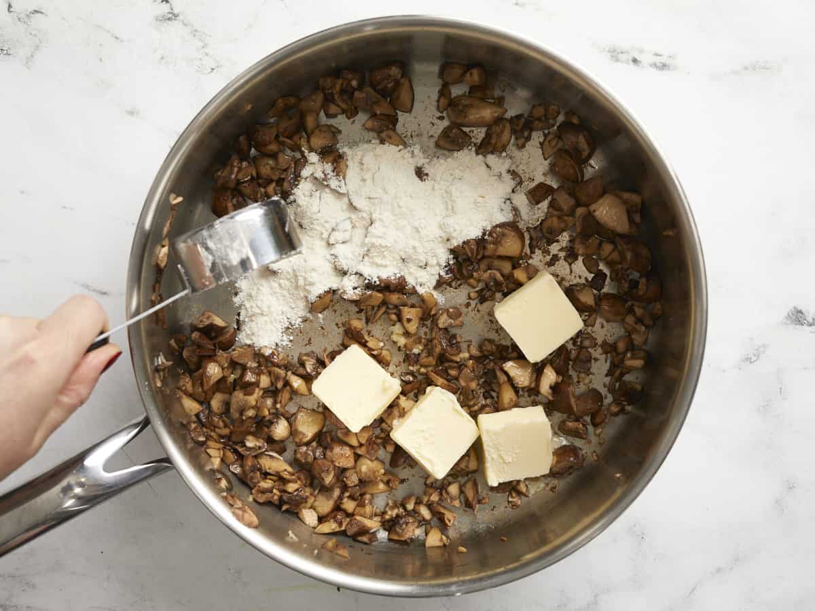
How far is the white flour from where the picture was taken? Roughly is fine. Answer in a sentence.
I'd estimate 396 millimetres.
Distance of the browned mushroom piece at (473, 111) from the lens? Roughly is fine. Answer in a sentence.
I'd estimate 401 millimetres.
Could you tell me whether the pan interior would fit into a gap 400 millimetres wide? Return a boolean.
true
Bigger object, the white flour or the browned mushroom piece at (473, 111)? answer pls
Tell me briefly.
The white flour, I'd say.
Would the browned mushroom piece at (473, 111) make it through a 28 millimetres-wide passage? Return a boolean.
true
